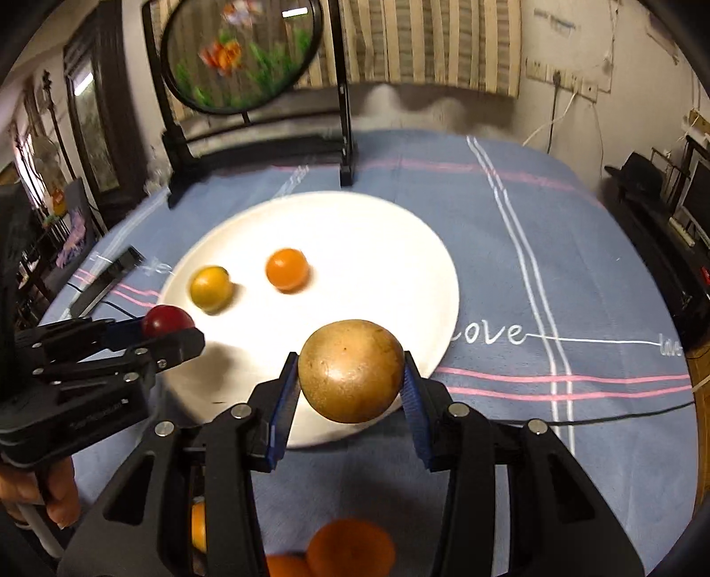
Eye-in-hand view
Operator: Could a parallel gripper set to 78 mm close around the large tan fruit at 351,363? Answer yes or no.
Robot: yes
Operator: Could a parallel gripper set to 80 mm close around the small orange at 287,267? Answer yes or no.
Robot: yes
Operator: The large tan fruit at 351,363 vs the white oval plate at 380,267, which is nearer the lens? Answer in a sentence.
Robot: Of the two, the large tan fruit at 351,363 and the white oval plate at 380,267, the one nearest the camera is the large tan fruit.
Operator: distance camera the phone at 116,271
Answer in a sentence.
Robot: The camera is separated from the phone at 116,271 by 293 mm.
Operator: please estimate depth for the small orange at 287,267
Tell me briefly.
Robot: The small orange at 287,267 sits 218 mm from the camera.
